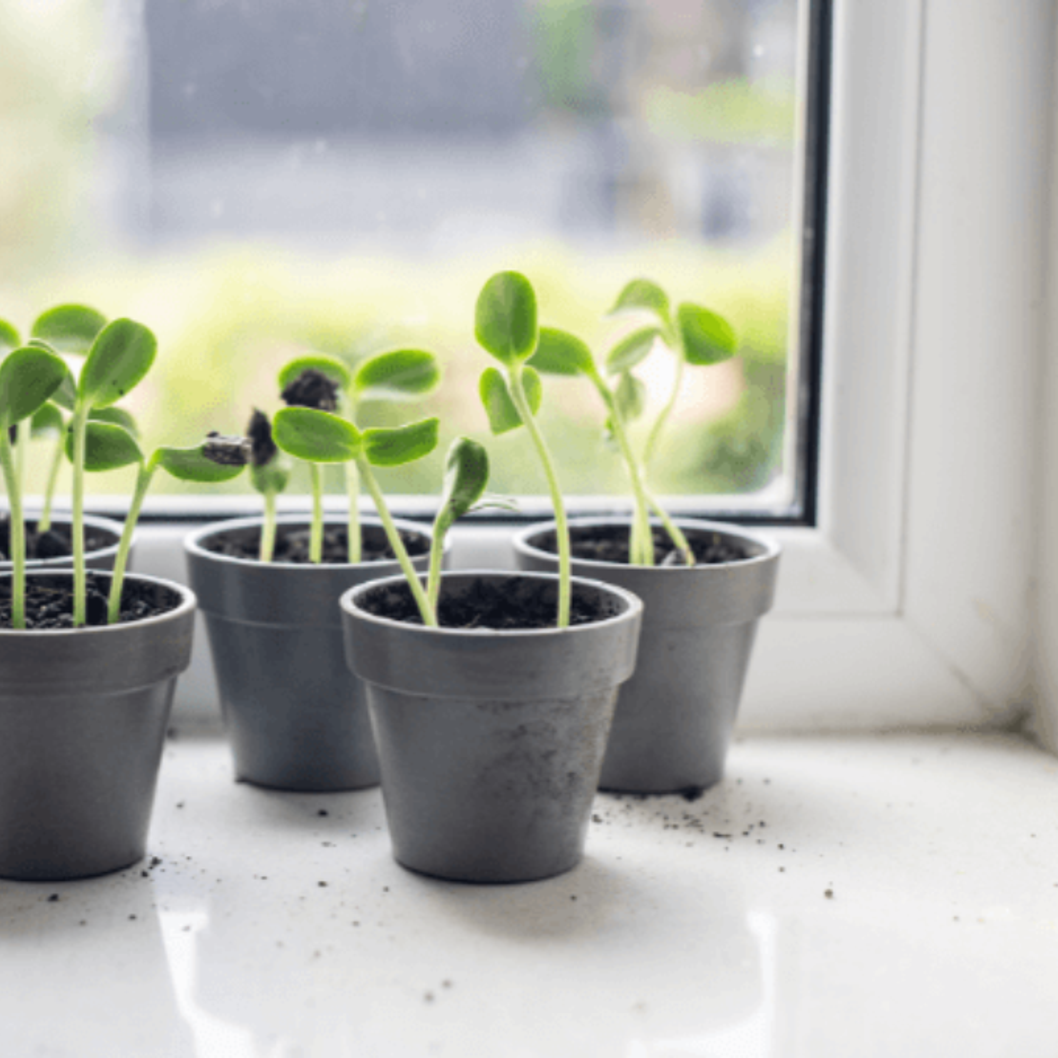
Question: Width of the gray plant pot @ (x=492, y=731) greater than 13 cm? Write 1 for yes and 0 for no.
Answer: 0

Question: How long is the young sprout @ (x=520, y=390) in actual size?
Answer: Probably 8.1 cm.

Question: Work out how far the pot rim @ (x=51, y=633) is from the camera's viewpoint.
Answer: I'd say 48.2 cm.

